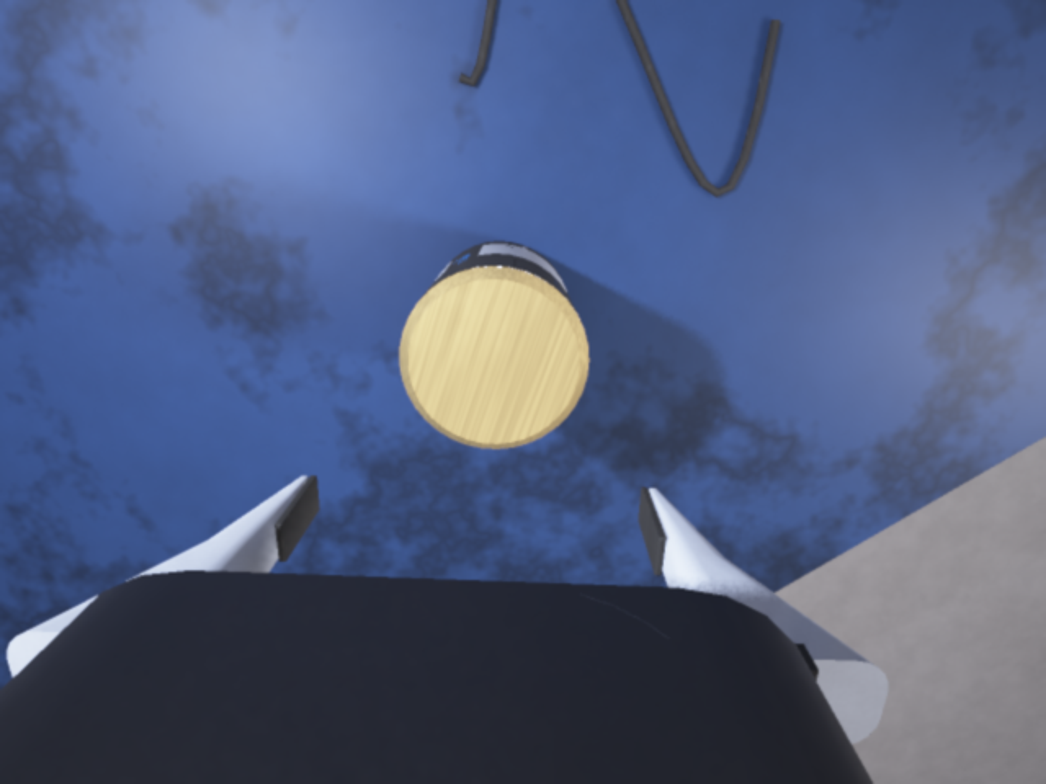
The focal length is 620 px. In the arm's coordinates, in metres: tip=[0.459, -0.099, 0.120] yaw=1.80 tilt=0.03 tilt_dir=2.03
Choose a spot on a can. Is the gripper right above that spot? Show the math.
Can: at (494, 348)
Spot straight below the gripper: (493, 371)
Offset right in the image: about 0.000 m
Offset up in the image: about 0.009 m
Image right, in the arm's axes = (cos(yaw), sin(yaw)) = (cos(1.80), sin(1.80)) = (-0.227, 0.974)
Image up, in the arm's axes = (-sin(yaw), cos(yaw)) = (-0.974, -0.227)
Move = offset right * image right + offset up * image up = 0.000 * (-0.227, 0.974) + 0.009 * (-0.974, -0.227) = (-0.009, -0.002) m
Target = tip + move = (0.459, -0.099) + (-0.009, -0.002) = (0.450, -0.101) m
Length of the move = sqrt((-0.009)^2 + (-0.002)^2) = 0.009 m
Lined up (within 0.02 m)? 0.009 < 0.02, so yes
